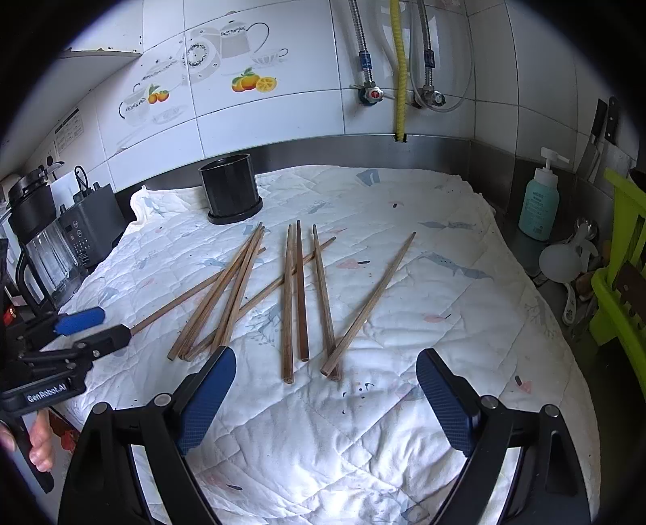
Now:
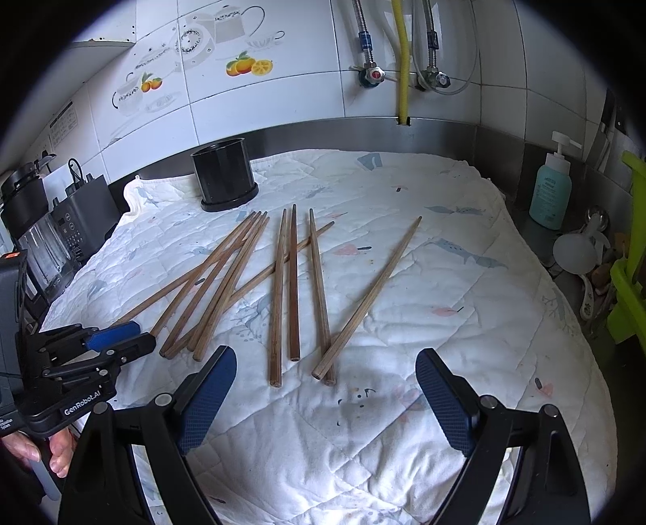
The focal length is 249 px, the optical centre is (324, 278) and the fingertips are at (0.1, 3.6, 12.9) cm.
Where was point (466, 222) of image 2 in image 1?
[457, 236]
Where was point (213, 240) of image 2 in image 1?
[223, 252]
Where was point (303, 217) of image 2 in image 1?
[307, 232]
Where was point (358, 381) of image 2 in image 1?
[359, 377]
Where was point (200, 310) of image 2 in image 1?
[216, 318]
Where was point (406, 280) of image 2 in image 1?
[401, 291]
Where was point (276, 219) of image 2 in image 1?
[282, 233]
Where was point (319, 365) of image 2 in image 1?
[326, 364]
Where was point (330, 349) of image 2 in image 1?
[335, 351]
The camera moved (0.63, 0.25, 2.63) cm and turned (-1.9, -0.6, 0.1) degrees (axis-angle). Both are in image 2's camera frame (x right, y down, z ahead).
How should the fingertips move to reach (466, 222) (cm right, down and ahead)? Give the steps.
In image 1: (457, 236)
Lens distortion: too large to triangulate
Estimated depth ~ 25.2 cm
Right of the camera ~ 16.7 cm
Down from the camera ~ -6.6 cm
From the fingertips = (right, down, depth) - fingertips = (16.7, -6.6, 25.2) - (0.1, 3.6, 12.9) = (16.6, -10.2, 12.3) cm
Between the fingers? no
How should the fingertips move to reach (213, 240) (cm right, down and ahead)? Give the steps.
In image 1: (223, 252)
Lens distortion: too large to triangulate
Estimated depth ~ 28.6 cm
Right of the camera ~ -13.8 cm
Down from the camera ~ -4.8 cm
From the fingertips = (right, down, depth) - fingertips = (-13.8, -4.8, 28.6) - (0.1, 3.6, 12.9) = (-13.9, -8.4, 15.7) cm
Between the fingers? no
